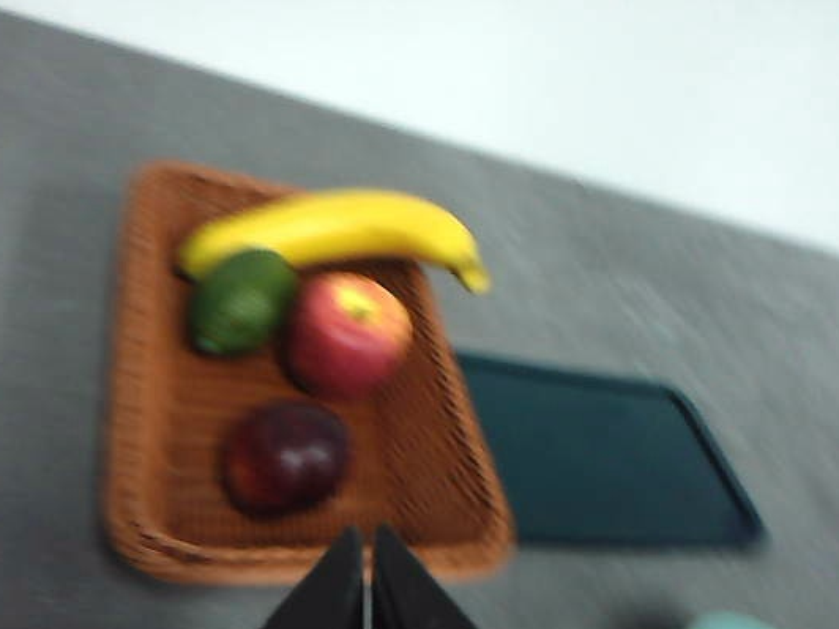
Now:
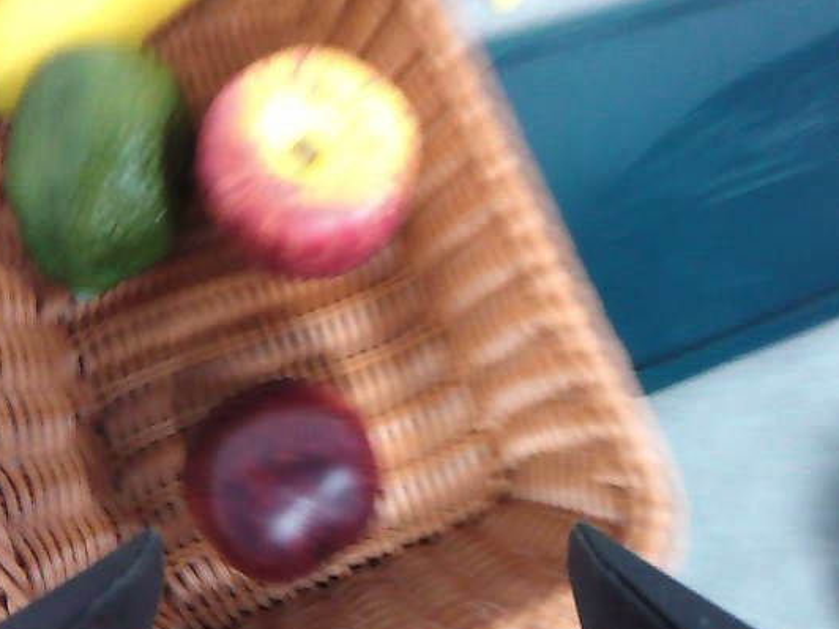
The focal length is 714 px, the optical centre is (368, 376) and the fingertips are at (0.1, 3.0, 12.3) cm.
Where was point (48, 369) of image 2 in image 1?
[170, 378]
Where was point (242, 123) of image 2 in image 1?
[332, 292]
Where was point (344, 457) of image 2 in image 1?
[331, 441]
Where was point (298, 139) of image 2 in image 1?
[357, 307]
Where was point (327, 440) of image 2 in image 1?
[324, 427]
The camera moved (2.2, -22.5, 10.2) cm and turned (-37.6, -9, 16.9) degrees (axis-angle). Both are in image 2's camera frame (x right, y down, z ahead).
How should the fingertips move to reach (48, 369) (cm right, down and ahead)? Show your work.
In image 1: (170, 378)
Lens distortion: small
Corrected for the turn = (170, 378) rotated by (37.6, 9, -16.9) degrees = (191, -93)
Shift in y = -93 − 369 = -462 px
Pixels from centre = -93 − 376 = -469 px
Depth = (focal length × move down − pixels from centre × move ahead) / shift = (714 × (-22.5) − (-469) × 10.2) / (-462) = (-16065 − (-4783.8)) / (-462) = -11281.2 / (-462) = 24.4 cm
Right of the camera = (x − centre x) × depth / focal length = (48 − 368) × 24.4 / 714 = -10.9 cm
Down from the camera = (y − centre y) × depth / focal length = (369 − 376) × 24.4 / 714 = -0.2 cm
From the fingertips = (right, down, depth) − fingertips = (-10.9, -0.2, 24.4) − (0.1, 3.0, 12.3) = (-11.0, -3.2, 12.1) cm
Between the fingers? no
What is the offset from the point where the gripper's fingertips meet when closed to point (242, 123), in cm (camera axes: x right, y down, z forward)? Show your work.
In image 1: (332, 292)
Lens distortion: small
Corrected for the turn = (332, 292) rotated by (37.6, 9, -16.9) degrees = (334, -310)
Shift in y = -310 − 123 = -433 px
Pixels from centre = -310 − 376 = -686 px
Depth = (focal length × move down − pixels from centre × move ahead) / shift = (714 × (-22.5) − (-686) × 10.2) / (-433) = (-16065 − (-6997.2)) / (-433) = -9067.8 / (-433) = 20.9 cm
Right of the camera = (x − centre x) × depth / focal length = (242 − 368) × 20.9 / 714 = -3.7 cm
Down from the camera = (y − centre y) × depth / focal length = (123 − 376) × 20.9 / 714 = -7.4 cm
From the fingertips = (right, down, depth) − fingertips = (-3.7, -7.4, 20.9) − (0.1, 3.0, 12.3) = (-3.8, -10.4, 8.6) cm
Between the fingers? no
